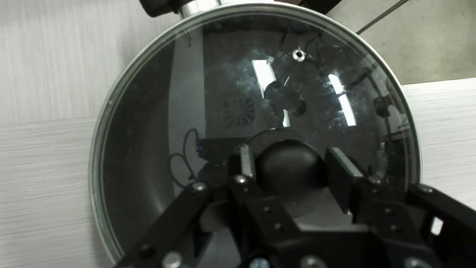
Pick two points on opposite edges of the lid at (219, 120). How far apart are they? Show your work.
Actual size ≈ 23.7 cm
Opposite edges: (91, 151), (395, 78)
Size in the image = sqrt((395 - 91)^2 + (151 - 78)^2) = 313 px
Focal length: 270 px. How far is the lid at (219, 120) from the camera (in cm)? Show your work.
Distance from the camera = focal length * actual size / size in the image = 270 * 23.7 / 313 = 20.4 cm
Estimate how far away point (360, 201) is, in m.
0.118
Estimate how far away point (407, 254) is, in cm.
7.6
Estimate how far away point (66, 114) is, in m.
0.293
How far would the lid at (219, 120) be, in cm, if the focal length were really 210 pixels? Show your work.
Distance from the camera = focal length * actual size / size in the image = 210 * 23.7 / 313 = 15.9 cm
